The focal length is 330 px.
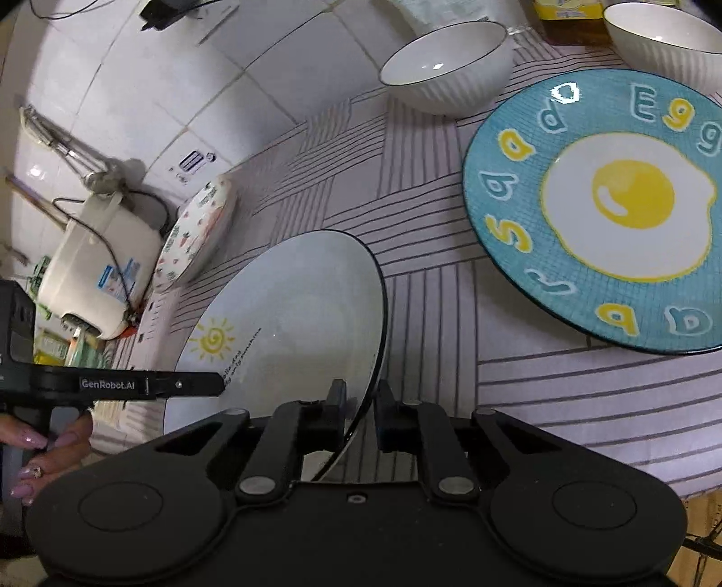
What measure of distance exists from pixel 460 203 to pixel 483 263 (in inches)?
2.03

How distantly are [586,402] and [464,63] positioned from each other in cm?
28.5

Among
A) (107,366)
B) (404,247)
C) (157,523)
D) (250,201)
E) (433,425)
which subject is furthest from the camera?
(107,366)

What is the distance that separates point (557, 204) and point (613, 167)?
4.8 cm

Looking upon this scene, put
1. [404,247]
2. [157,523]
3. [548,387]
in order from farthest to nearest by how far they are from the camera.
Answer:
1. [404,247]
2. [548,387]
3. [157,523]

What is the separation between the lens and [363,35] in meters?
0.293

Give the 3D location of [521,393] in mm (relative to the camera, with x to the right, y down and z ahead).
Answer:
(74, 35, 134)

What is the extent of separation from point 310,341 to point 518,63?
1.032 ft

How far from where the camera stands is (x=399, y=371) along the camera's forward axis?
6.94 inches

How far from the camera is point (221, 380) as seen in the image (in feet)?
0.705

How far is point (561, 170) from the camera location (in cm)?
15.6

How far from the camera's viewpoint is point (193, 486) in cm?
5.2

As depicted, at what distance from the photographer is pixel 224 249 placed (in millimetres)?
382

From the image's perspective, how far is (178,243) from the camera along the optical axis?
47.4cm

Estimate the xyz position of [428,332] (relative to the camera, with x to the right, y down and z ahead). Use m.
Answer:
(0.039, 0.009, 0.176)

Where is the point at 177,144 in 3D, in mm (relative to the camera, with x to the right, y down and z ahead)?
(-306, -291, 457)

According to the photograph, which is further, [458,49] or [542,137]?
[458,49]

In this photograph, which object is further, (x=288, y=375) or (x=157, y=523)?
(x=288, y=375)

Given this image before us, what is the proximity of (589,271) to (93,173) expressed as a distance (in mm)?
709

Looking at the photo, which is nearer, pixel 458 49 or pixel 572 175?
pixel 572 175

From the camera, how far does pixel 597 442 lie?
105mm

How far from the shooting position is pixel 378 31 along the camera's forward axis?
0.940 ft

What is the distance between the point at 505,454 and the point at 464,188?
0.135 m
